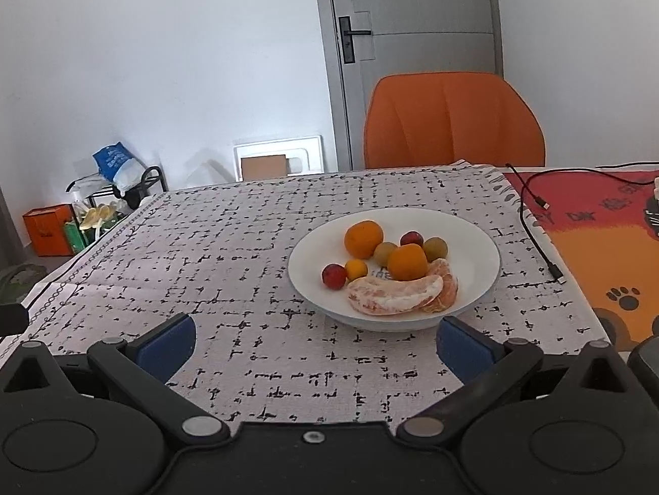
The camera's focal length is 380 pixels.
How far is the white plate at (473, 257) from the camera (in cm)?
35.3
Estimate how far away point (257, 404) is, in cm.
25.7
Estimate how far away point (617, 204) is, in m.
0.460
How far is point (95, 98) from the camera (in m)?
1.884
